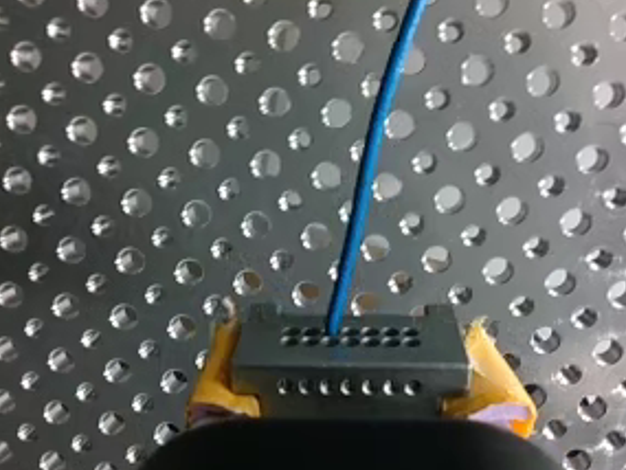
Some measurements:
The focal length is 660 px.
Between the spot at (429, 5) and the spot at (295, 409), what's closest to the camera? The spot at (295, 409)
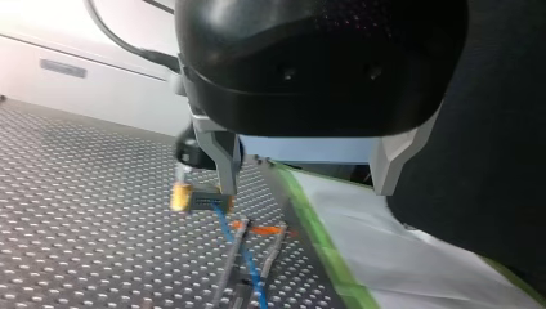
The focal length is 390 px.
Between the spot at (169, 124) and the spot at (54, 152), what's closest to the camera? The spot at (54, 152)
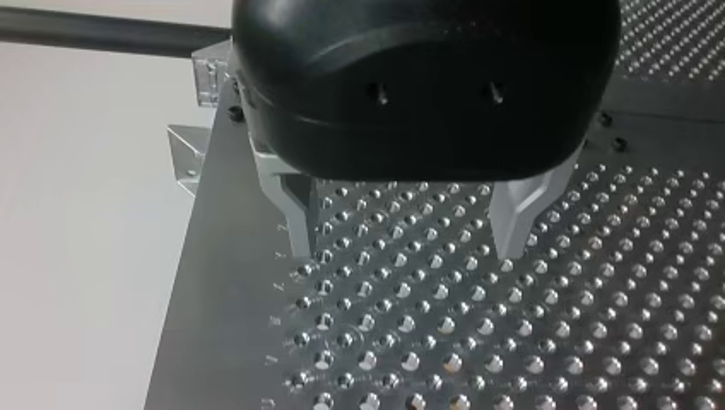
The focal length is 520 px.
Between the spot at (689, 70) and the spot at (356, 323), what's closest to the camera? The spot at (356, 323)
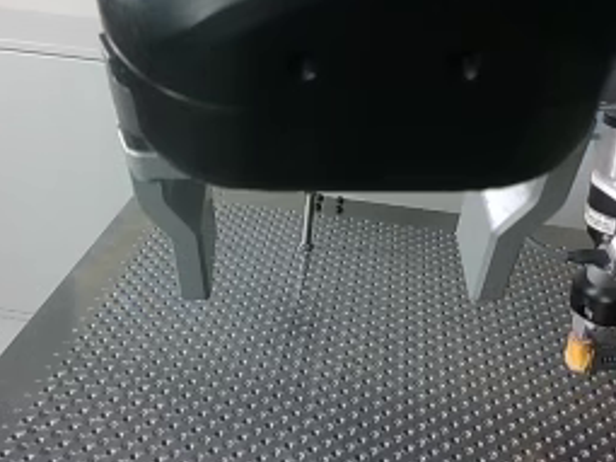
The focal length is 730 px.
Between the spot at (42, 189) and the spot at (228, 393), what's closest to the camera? The spot at (228, 393)
